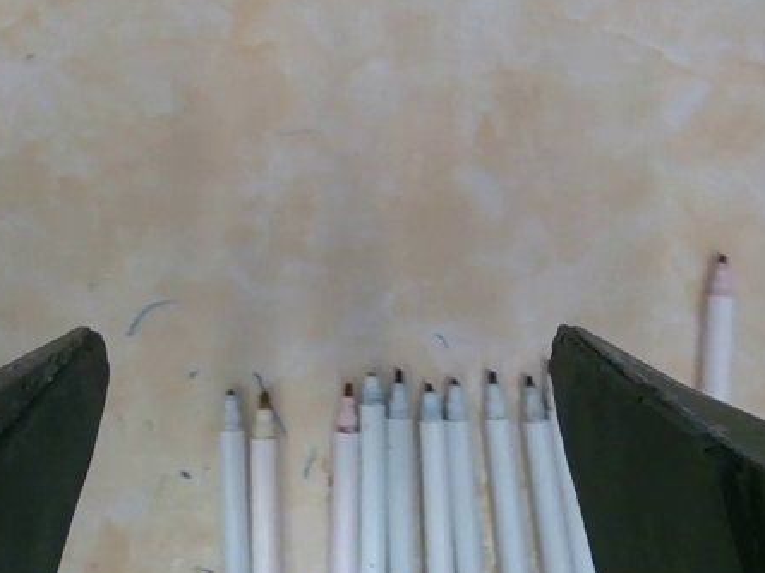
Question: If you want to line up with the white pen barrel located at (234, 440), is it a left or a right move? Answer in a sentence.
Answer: For alignment with the white pen barrel located at (234, 440), the direction of travel is left.

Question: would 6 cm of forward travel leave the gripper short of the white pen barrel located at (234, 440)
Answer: No

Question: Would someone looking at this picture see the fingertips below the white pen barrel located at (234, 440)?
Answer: No.

